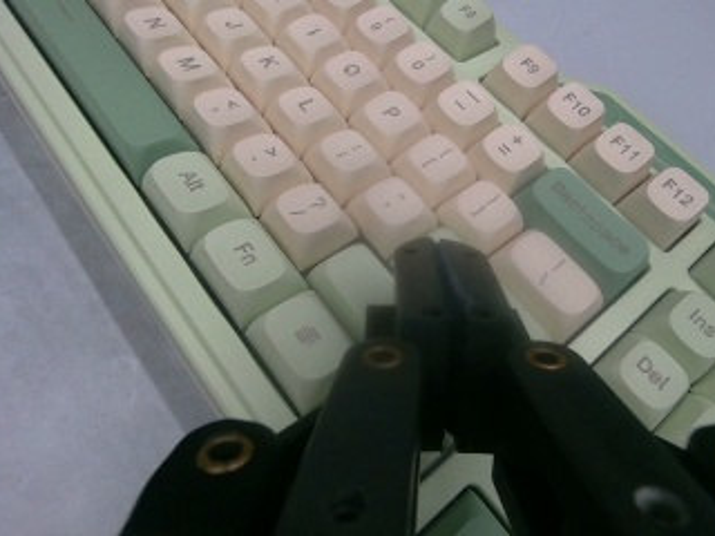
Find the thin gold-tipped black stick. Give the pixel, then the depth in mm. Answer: Not in the image.
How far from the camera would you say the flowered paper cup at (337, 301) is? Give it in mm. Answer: Flowered paper cup not visible.
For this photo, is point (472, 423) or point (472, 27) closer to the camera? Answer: point (472, 423)
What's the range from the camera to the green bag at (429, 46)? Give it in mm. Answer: No green bag in this image.
